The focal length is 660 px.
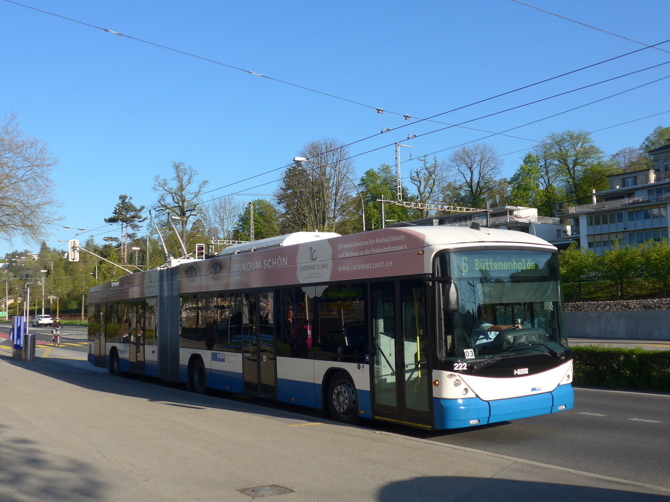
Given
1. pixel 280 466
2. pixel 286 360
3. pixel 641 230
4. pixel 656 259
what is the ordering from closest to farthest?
pixel 280 466 → pixel 286 360 → pixel 656 259 → pixel 641 230

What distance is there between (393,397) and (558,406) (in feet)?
7.57

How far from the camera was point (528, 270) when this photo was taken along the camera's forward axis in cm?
938

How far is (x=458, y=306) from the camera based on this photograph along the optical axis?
845 cm

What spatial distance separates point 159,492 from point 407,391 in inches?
156

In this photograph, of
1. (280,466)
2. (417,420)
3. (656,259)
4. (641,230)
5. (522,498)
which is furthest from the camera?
(641,230)

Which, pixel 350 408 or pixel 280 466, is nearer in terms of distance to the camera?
pixel 280 466

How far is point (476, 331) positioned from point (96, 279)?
6745 cm

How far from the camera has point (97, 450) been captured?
8.31 meters

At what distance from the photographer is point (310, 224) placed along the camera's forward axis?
50.1 m

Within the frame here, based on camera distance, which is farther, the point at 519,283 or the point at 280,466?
the point at 519,283

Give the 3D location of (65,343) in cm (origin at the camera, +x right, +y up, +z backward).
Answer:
(-1846, -637, -4531)

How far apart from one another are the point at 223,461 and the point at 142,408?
18.0ft

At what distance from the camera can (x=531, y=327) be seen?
913 cm

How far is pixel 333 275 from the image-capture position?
10.9 metres

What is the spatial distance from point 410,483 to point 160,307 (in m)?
12.5

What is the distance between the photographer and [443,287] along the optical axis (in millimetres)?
8500

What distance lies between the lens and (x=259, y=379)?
12.8 meters

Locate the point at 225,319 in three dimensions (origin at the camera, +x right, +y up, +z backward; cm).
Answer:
(-234, -147, -1419)

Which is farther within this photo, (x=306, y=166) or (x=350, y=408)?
(x=306, y=166)

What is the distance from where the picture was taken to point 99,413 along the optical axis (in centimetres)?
1173

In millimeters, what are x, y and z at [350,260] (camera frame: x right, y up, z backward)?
(245, -156, -10531)

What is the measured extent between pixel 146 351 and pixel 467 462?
1315cm
